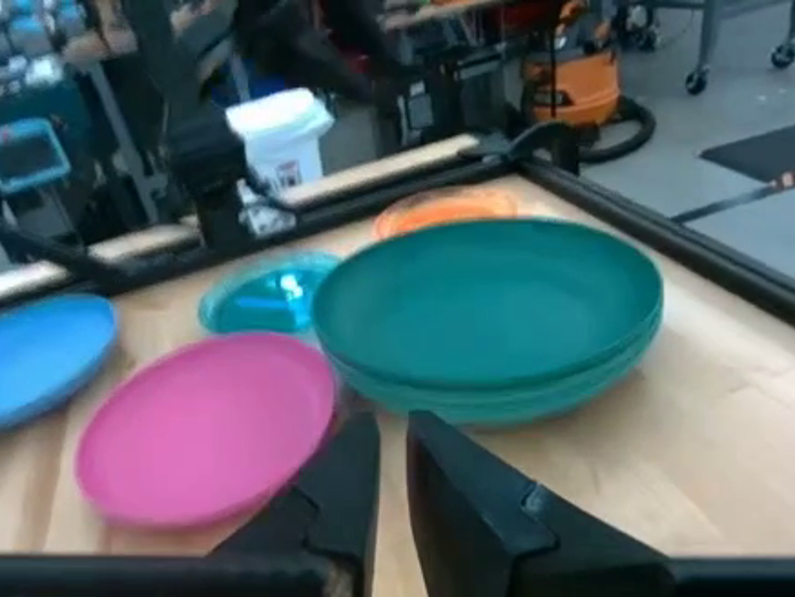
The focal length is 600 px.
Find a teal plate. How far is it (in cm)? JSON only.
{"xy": [480, 303], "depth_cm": 49.9}
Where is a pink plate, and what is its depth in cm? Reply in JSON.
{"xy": [205, 431], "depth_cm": 44.2}
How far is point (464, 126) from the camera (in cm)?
284.1
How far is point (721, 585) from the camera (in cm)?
3.5
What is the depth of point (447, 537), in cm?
8.0
